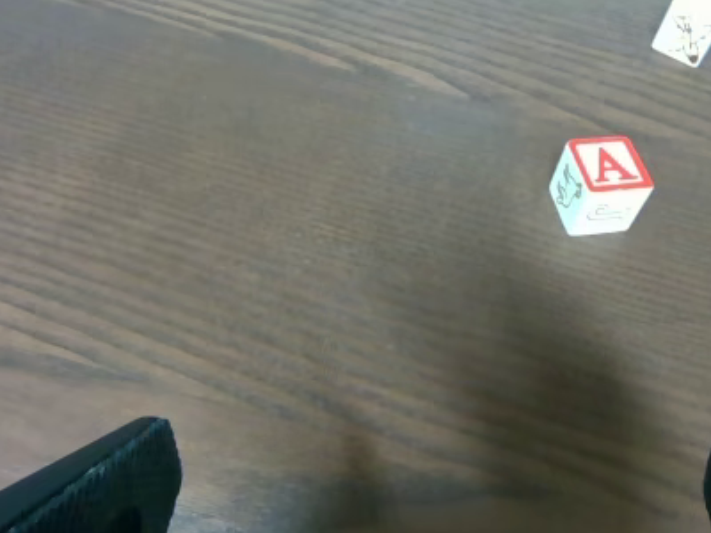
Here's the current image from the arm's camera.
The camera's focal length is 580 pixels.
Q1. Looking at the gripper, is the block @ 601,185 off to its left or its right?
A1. Measured against the claw, the block @ 601,185 lies right.

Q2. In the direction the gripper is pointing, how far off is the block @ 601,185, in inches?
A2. The gripper's remaining advance to be level with the block @ 601,185 is 5.8 in.

